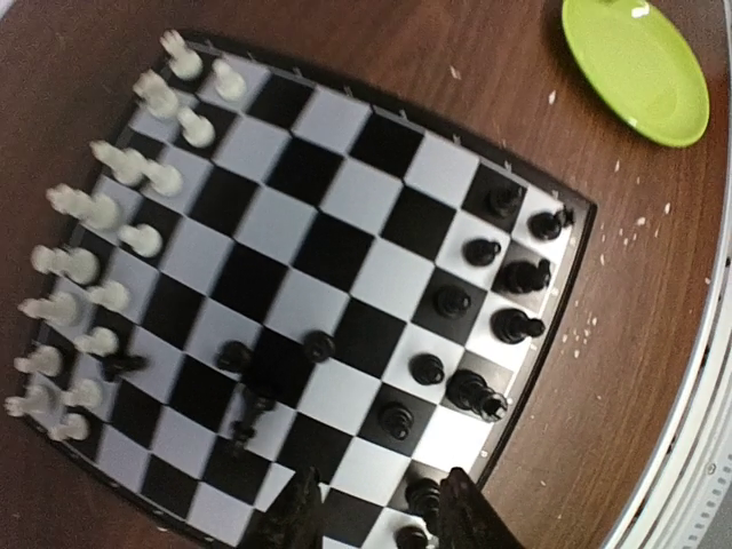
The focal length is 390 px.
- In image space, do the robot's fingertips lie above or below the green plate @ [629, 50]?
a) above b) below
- b)
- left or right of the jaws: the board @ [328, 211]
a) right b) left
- b)
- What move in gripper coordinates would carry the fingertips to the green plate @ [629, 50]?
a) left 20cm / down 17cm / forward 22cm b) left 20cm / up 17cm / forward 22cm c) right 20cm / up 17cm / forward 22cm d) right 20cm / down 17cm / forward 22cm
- c)
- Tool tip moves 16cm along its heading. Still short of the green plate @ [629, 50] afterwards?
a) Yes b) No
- a)
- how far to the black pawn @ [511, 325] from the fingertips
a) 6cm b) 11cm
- b)
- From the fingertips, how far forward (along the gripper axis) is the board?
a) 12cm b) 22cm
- a)
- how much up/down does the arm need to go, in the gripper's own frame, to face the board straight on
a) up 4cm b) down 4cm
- a)
